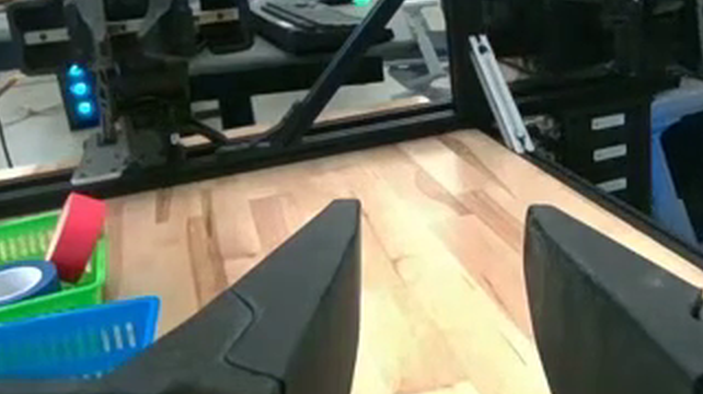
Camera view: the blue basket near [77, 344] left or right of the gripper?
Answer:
Left.
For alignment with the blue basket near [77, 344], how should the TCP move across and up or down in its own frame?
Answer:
Left by 17.9 centimeters, then down by 20.1 centimeters.
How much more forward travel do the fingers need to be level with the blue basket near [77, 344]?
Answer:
22.8 centimeters.
